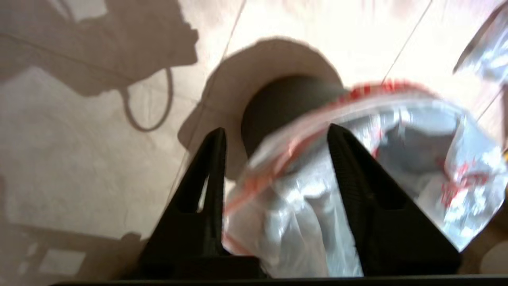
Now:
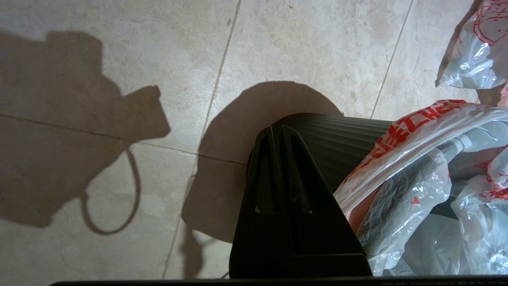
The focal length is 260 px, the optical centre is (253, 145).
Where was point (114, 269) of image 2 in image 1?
[130, 187]
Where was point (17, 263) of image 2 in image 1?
[61, 168]
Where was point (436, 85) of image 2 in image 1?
[454, 71]
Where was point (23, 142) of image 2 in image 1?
[65, 76]
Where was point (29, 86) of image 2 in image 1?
[70, 30]
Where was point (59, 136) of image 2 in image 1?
[92, 74]
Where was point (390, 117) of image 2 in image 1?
hidden
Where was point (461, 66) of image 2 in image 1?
[483, 57]
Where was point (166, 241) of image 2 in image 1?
[172, 173]
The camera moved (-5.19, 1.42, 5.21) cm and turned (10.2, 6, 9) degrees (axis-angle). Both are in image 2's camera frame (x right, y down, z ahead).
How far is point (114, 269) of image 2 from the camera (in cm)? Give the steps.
In image 1: (130, 187)
Lens distortion: small
Without the rotation = (130, 187) rotated by (-10.2, -6, -9) degrees = (100, 264)
Shift in x = 100 - 114 = -14 px
Pixels from centre = 100 - 253 = -153 px
Depth = (focal length * move right - pixels from centre * move ahead) / shift = (260 * (-5.19) - (-153) * 5.21) / (-14) = (-1349.4 - (-797.13)) / (-14) = -552.27 / (-14) = 39.4 cm
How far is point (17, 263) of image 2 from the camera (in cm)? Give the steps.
In image 1: (61, 168)
Lens distortion: small
Without the rotation = (61, 168) rotated by (-10.2, -6, -9) degrees = (16, 257)
Shift in y = 257 - 263 = -6 px, too small to triangulate
Estimated depth ~ 34.3 cm
